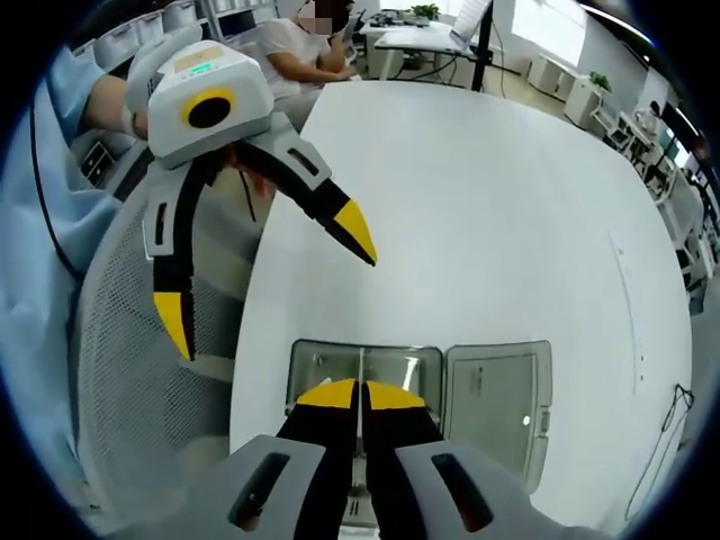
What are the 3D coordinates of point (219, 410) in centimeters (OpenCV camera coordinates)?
(-17.2, 16.6, 21.9)

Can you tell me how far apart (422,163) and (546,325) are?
0.879ft

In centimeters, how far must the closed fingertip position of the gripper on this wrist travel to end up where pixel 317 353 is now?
7.7

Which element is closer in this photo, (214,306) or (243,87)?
(243,87)

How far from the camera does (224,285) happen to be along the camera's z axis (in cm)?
24.0

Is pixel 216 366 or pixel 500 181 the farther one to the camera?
pixel 500 181

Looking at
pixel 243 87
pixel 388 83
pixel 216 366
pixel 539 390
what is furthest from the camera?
pixel 388 83

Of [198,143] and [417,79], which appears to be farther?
[417,79]

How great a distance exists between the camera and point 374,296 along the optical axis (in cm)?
23.1

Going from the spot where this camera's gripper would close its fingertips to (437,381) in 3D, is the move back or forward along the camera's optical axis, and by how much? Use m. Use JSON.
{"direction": "forward", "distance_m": 0.040}

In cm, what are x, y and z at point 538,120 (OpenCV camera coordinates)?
(46.1, -40.0, 38.7)

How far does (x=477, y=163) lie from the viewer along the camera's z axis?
0.30 metres

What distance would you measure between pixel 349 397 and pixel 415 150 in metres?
0.35

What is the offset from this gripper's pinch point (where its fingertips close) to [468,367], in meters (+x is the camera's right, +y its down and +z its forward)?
(0.084, 0.014, 0.045)

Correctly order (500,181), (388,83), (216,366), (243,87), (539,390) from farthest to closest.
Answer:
(388,83) > (500,181) > (216,366) > (539,390) > (243,87)

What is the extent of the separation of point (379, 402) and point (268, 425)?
0.17 metres

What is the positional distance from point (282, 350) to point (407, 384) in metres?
0.12

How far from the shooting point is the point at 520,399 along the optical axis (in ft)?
0.51

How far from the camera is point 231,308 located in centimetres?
24.9

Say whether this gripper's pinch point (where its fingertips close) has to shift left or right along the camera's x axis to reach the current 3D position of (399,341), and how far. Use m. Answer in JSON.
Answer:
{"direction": "right", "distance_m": 0.032}

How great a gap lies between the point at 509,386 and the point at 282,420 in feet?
0.68

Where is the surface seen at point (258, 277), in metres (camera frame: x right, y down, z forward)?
(-0.115, 0.003, 0.249)

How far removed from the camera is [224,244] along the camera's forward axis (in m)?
0.24

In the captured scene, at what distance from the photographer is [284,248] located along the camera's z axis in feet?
0.86

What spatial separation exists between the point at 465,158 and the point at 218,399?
1.573ft

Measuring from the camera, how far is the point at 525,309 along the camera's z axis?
8.34 inches

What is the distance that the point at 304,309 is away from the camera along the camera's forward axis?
0.23 m
